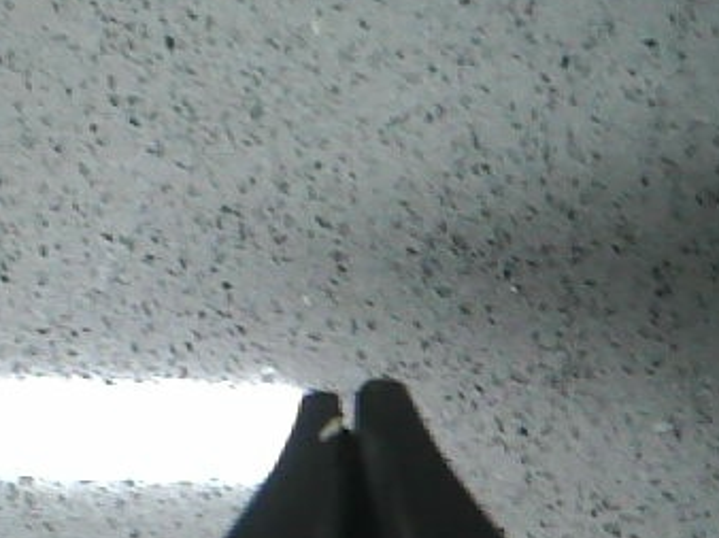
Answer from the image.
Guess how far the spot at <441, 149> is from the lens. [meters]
0.246m
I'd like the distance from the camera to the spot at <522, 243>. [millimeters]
247mm
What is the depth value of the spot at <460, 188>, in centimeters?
24.7cm
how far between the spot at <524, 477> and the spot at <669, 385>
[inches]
1.6in
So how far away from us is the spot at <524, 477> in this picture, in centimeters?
25.0cm
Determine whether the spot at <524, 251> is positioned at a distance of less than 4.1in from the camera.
nope
